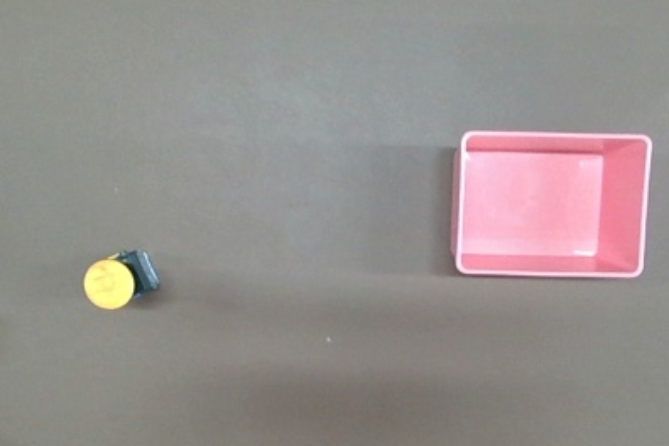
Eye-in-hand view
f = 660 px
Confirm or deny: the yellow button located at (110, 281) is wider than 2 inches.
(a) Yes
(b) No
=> b
